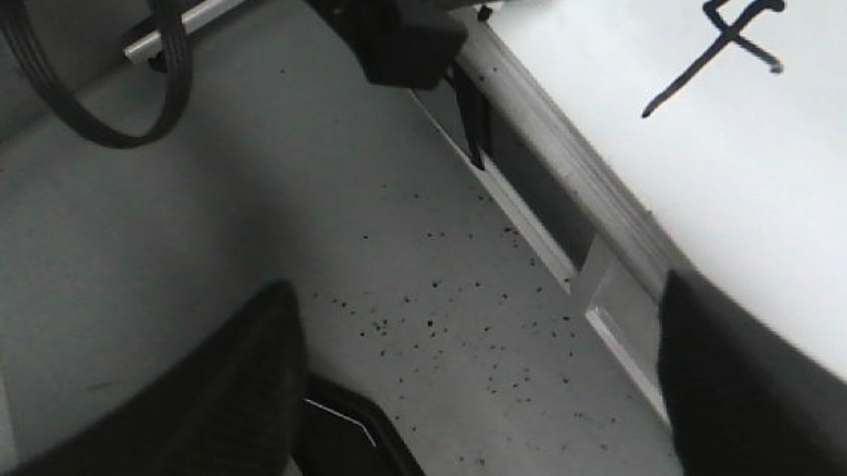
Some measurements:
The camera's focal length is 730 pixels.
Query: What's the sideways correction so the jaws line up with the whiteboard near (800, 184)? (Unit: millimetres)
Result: Right: 102 millimetres
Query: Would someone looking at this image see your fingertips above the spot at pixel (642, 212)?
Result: No
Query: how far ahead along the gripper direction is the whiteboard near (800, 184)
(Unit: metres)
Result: 0.113 metres
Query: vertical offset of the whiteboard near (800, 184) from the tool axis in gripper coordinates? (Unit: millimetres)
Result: Down: 27 millimetres
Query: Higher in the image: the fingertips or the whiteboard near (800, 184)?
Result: The whiteboard near (800, 184)
